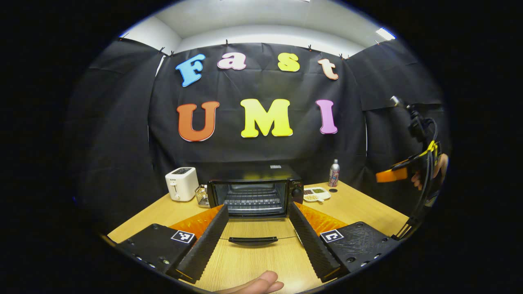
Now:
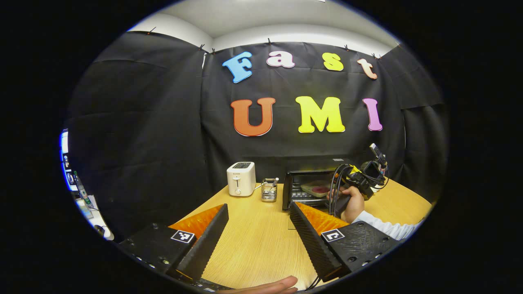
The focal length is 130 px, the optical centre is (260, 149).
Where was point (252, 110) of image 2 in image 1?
[196, 114]
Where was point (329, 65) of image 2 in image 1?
[284, 66]
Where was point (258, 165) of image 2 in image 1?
[200, 170]
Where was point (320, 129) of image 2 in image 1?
[265, 133]
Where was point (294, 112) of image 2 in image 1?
[238, 116]
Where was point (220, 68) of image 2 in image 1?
[173, 71]
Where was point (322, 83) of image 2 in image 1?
[273, 84]
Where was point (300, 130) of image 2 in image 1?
[242, 134]
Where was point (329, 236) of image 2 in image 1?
on the gripper
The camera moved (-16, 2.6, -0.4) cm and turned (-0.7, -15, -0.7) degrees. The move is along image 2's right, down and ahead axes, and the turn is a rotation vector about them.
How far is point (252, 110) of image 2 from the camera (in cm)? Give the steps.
Match in image 1: (196, 114)
Lens distortion: too large to triangulate
Estimated depth ≈ 87.0 cm
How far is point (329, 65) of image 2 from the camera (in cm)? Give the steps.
Match in image 1: (284, 66)
Lens distortion: too large to triangulate
Estimated depth ≈ 74.6 cm
